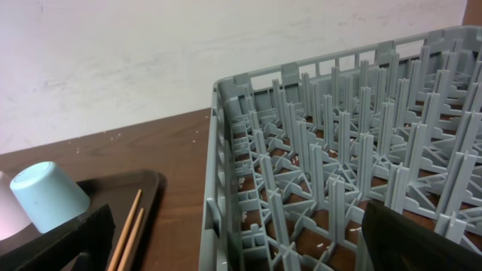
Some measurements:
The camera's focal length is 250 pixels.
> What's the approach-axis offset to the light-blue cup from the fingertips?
19.3 centimeters
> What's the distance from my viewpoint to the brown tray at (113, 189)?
40.5 centimeters
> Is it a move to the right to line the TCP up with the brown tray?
No
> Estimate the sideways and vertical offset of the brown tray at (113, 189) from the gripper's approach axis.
Left 21.1 centimeters, down 18.0 centimeters
